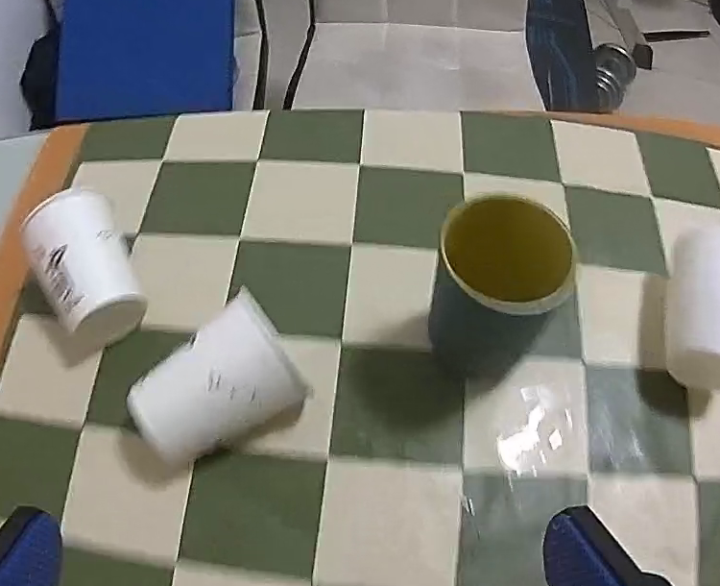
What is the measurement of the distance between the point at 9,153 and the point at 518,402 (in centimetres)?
49.5

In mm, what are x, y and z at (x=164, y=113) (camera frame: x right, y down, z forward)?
(-302, -288, 868)

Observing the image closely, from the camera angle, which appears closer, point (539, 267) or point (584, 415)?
point (539, 267)

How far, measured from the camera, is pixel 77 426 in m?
0.350

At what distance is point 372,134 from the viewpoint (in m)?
0.475

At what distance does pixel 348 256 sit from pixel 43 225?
21.1 centimetres

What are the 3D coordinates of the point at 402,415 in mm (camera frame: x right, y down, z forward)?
(27, 74, 356)

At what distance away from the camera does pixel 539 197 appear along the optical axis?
0.442m

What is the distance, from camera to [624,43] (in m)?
1.745

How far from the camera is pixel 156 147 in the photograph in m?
0.473

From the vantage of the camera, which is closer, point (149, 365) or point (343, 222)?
point (149, 365)

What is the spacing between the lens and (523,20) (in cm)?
101.3

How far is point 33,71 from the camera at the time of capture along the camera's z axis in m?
0.900

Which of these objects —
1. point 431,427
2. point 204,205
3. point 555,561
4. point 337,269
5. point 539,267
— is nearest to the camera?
point 555,561

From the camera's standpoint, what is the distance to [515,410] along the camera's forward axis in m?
0.357

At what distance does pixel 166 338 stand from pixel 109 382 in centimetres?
4.9

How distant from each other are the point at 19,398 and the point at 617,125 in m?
0.545

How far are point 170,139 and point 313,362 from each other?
24.4cm

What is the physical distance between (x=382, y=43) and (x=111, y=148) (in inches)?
26.91

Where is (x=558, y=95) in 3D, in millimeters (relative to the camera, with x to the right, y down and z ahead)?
(510, -504, 1389)

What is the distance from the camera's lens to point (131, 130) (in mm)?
486

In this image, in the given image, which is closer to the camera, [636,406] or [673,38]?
[636,406]

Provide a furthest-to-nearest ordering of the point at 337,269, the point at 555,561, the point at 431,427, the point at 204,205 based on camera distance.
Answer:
1. the point at 204,205
2. the point at 337,269
3. the point at 431,427
4. the point at 555,561
